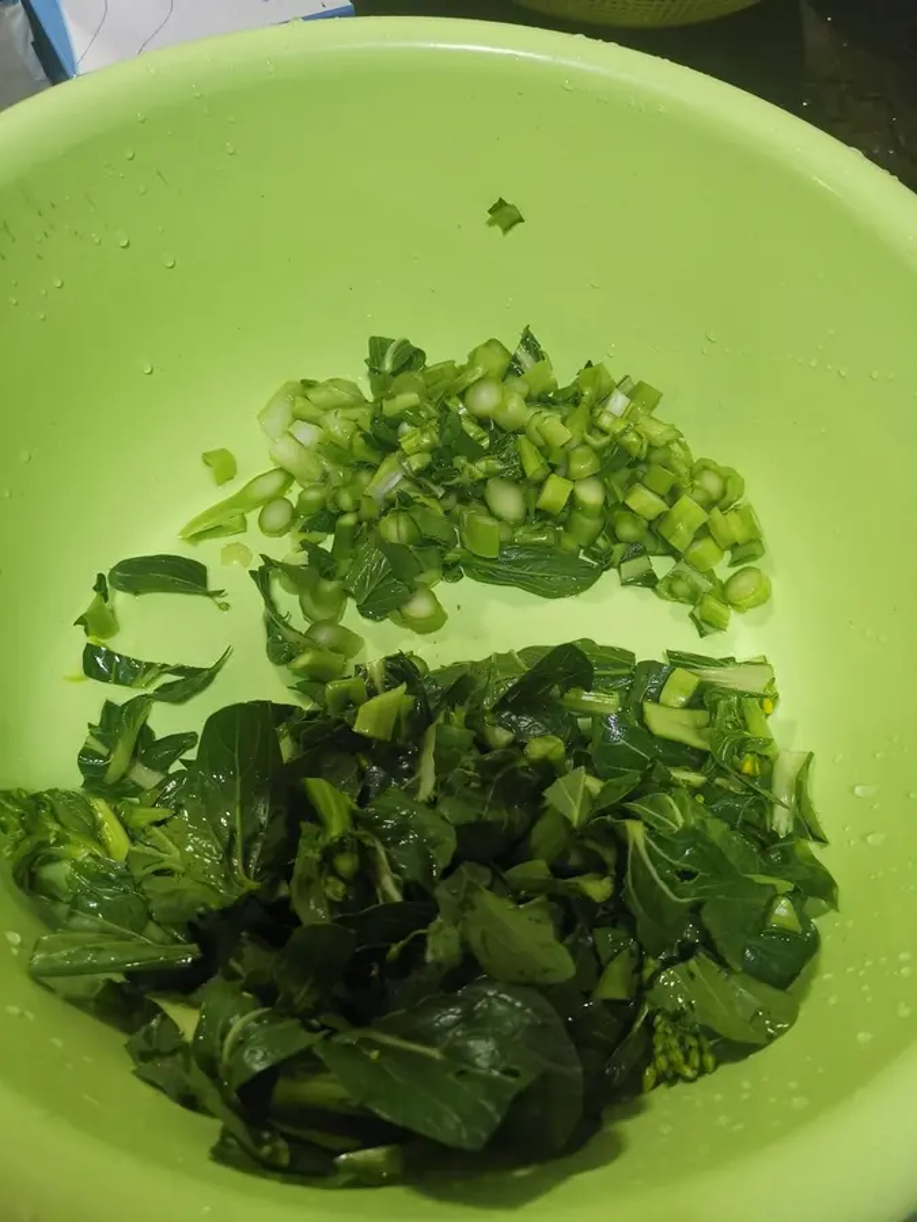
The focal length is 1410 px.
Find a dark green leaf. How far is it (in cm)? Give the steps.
Position in the image: (451, 1061)
Edge pixels: (343, 1082), (565, 1036)
Size in pixels = √((565 − 343)² + (1082 − 1036)²) = 227 px
Real size ≈ 6.5 cm
Distance from the camera = focal length × real size / size in pixels = 1410 × 6.5 / 227 = 40.4 cm
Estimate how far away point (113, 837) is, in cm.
50.2
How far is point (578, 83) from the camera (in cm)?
51.8
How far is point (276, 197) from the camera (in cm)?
55.1
